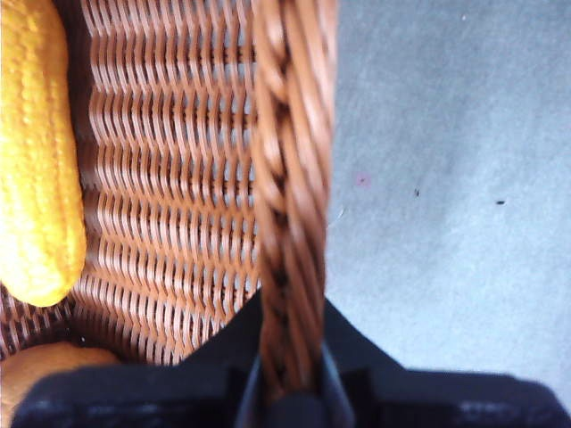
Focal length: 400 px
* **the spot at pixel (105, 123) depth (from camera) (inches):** 7.9
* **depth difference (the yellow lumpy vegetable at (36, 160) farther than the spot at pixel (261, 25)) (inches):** 4.3
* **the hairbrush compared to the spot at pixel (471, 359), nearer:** not in view
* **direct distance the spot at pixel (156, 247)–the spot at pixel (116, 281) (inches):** 1.4
